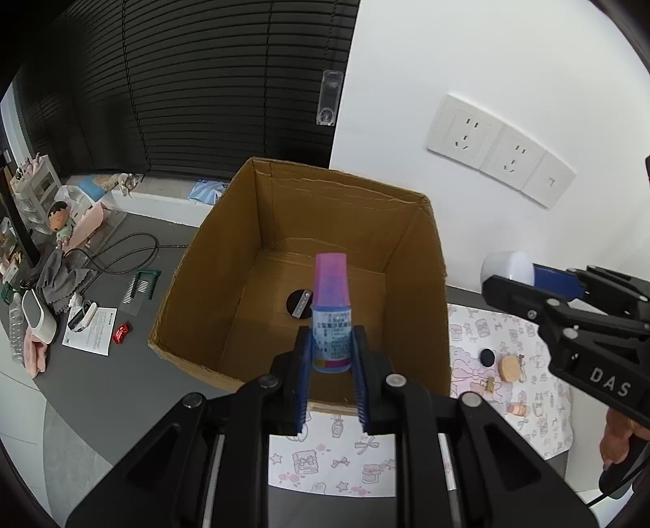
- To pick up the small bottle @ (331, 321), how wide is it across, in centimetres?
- roughly 1.8 cm
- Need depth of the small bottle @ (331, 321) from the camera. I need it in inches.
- roughly 4.4 in
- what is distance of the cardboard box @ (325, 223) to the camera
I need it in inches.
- roughly 17.1 in
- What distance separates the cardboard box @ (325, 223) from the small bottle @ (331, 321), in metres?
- roughly 0.339 m
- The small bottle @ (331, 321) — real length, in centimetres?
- roughly 5.8 cm
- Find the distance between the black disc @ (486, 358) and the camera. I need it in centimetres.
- roughly 43.0 cm
